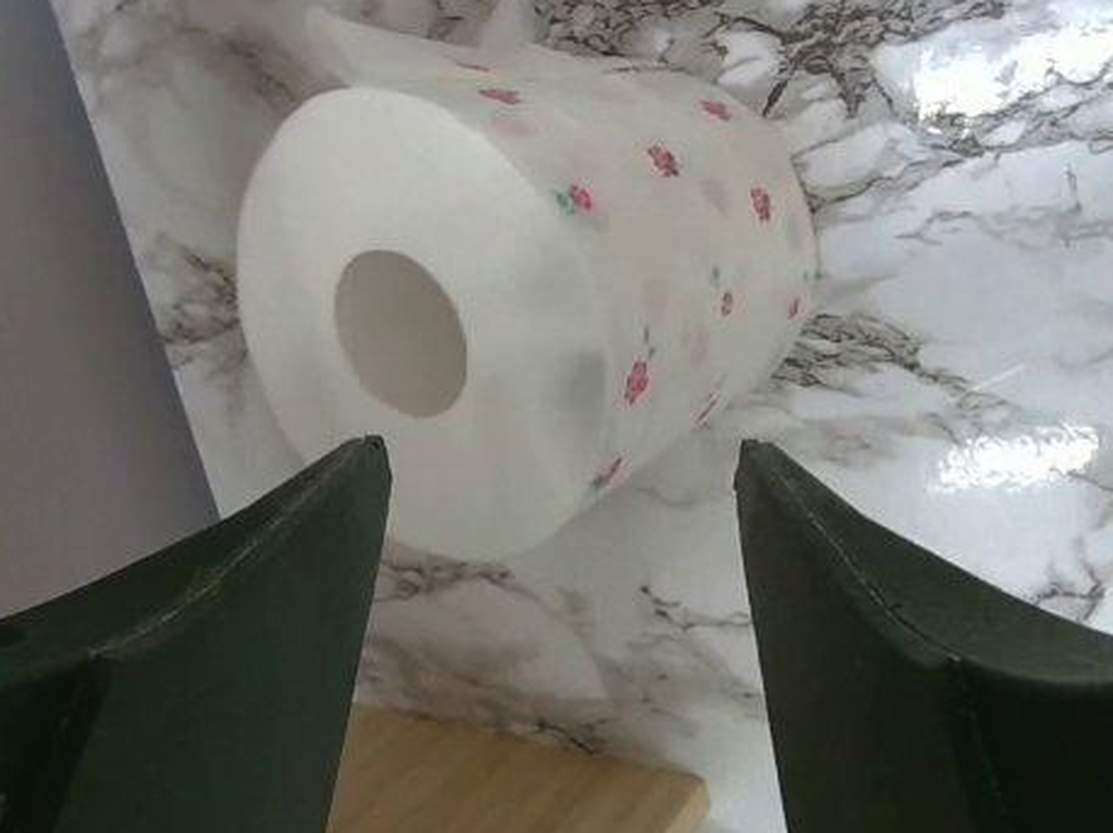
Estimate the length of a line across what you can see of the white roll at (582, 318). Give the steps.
Physical span ~ 14.3 cm
Edges: (239, 259), (780, 352)
Span in the image = sqrt((780 - 239)**2 + (352 - 259)**2) = 549 px
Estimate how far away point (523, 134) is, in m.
0.19
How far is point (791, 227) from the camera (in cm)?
25.6
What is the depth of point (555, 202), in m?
0.18
